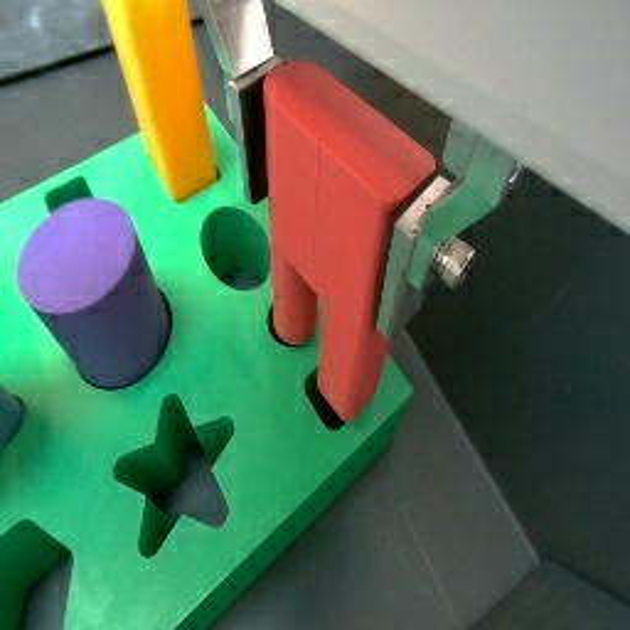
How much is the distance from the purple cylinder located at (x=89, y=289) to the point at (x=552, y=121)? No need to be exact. 16cm.
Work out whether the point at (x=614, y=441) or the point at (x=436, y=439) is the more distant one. The point at (x=436, y=439).
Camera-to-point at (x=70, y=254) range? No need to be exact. 17cm.
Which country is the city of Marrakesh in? Marrakesh is in Morocco.
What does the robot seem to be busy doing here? Inserting or removing a shaped peg
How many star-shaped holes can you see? One
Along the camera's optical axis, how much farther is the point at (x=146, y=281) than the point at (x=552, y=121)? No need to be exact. 12cm.
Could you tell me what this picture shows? A metal gripper holds a red two-legged block at a green board with shaped holes, with a purple cylinder and a yellow-orange block also standing in the board.
